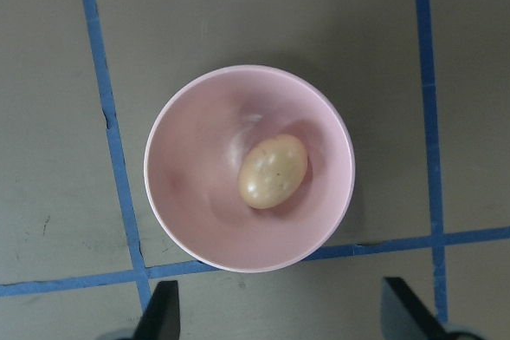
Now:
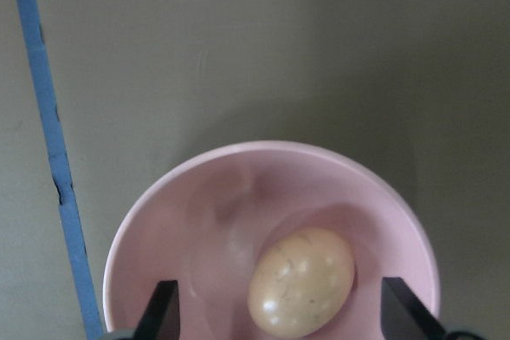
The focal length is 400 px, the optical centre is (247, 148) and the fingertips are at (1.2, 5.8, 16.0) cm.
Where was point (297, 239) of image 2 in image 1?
[269, 139]
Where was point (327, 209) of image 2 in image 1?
[292, 125]
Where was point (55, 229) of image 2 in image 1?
[103, 146]
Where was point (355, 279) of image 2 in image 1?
[309, 171]
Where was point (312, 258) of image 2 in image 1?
[278, 151]
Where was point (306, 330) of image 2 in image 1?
[275, 201]
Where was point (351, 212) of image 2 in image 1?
[306, 125]
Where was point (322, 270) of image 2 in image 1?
[285, 160]
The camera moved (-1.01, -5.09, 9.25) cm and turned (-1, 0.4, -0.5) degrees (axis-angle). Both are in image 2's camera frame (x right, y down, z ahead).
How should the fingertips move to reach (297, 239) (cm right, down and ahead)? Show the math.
Match in image 1: (269, 139)
Lens distortion: small
With the camera's turn undone = (269, 139) rotated by (1, -0.4, 0.5) degrees = (266, 132)
Shift in y = 132 - 239 = -107 px
Pixels from centre = 132 - 148 = -16 px
Depth = (focal length * move down - pixels from centre * move ahead) / shift = (400 * (-5.09) - (-16) * 9.25) / (-107) = (-2036 - (-148)) / (-107) = -1888 / (-107) = 17.6 cm
Right of the camera = (x - centre x) * depth / focal length = (297 - 247) * 17.6 / 400 = 2.2 cm
Down from the camera = (y - centre y) * depth / focal length = (239 - 148) * 17.6 / 400 = 4.0 cm
Offset = (right, down, depth) - fingertips = (2.2, 4.0, 17.6) - (1.2, 5.8, 16.0) = (1.0, -1.8, 1.6) cm
Between the fingers? no
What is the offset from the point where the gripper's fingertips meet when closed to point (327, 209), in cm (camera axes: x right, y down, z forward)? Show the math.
Match in image 1: (292, 125)
Lens distortion: small
With the camera's turn undone = (292, 125) rotated by (1, -0.4, 0.5) degrees = (289, 118)
Shift in y = 118 - 209 = -91 px
Pixels from centre = 118 - 148 = -30 px
Depth = (focal length * move down - pixels from centre * move ahead) / shift = (400 * (-5.09) - (-30) * 9.25) / (-91) = (-2036 - (-277.5)) / (-91) = -1758.5 / (-91) = 19.3 cm
Right of the camera = (x - centre x) * depth / focal length = (327 - 247) * 19.3 / 400 = 3.9 cm
Down from the camera = (y - centre y) * depth / focal length = (209 - 148) * 19.3 / 400 = 2.9 cm
Offset = (right, down, depth) - fingertips = (3.9, 2.9, 19.3) - (1.2, 5.8, 16.0) = (2.7, -2.9, 3.3) cm
Between the fingers? no
